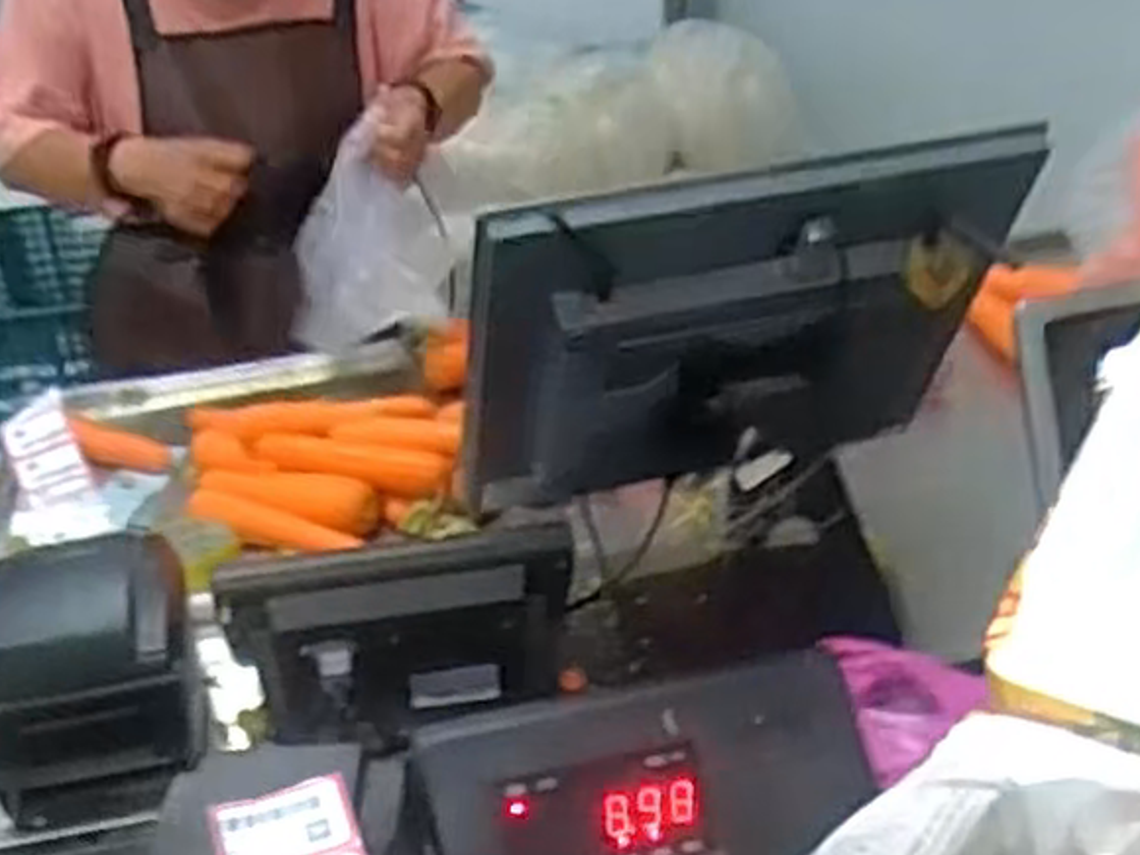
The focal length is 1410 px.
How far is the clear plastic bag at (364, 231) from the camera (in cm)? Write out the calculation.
Opposite edges: (368, 109), (363, 343)
True span ≈ 24.7 cm
Apparent span = √((368 - 363)² + (343 - 109)²) = 234 px
Depth = focal length × true span / apparent span = 1410 × 24.7 / 234 = 148.8 cm
